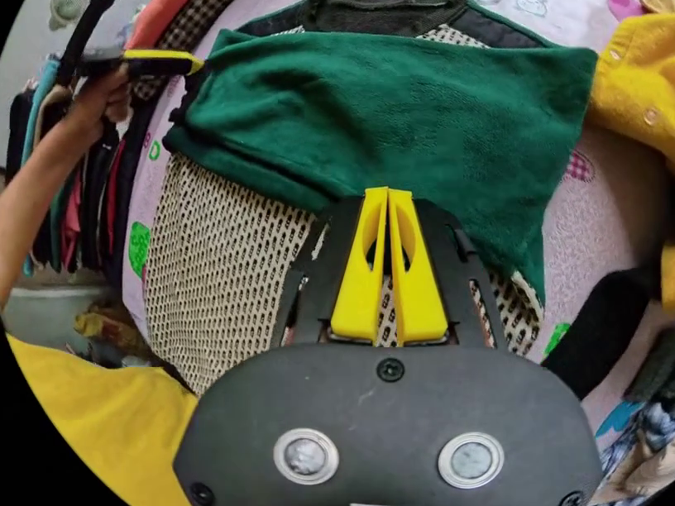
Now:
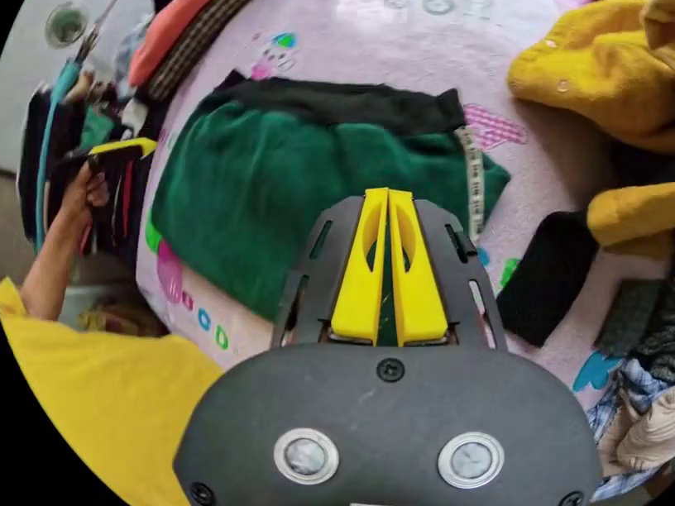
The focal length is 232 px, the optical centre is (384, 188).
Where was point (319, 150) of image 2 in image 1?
[325, 178]
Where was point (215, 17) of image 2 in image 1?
[209, 3]
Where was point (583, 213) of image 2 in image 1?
[651, 278]
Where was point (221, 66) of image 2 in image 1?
hidden
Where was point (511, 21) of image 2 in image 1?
[567, 22]
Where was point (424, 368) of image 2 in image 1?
on the gripper
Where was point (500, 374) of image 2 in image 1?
on the gripper
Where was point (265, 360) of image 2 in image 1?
on the gripper
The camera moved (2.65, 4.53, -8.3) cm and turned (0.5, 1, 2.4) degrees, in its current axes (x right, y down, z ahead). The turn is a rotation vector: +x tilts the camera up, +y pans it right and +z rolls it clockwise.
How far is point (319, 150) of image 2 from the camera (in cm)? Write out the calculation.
Same point in image 1: (325, 178)
Lens distortion: small
With the camera's turn undone = (325, 178) rotated by (-0.5, -1, -2.4) degrees = (320, 183)
Disparity in y = 183 - 150 = 33 px
Pixels from centre = 183 - 188 = -5 px
Depth = (focal length * move down - pixels from centre * move ahead) / disparity = (232 * 4.53 - (-5) * (-8.3)) / 33 = (1050.96 - 41.5) / 33 = 1009.46 / 33 = 30.6 cm
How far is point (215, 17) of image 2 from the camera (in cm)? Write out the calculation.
Same point in image 1: (209, 3)
Lens distortion: too large to triangulate
Estimated depth ≈ 41.9 cm
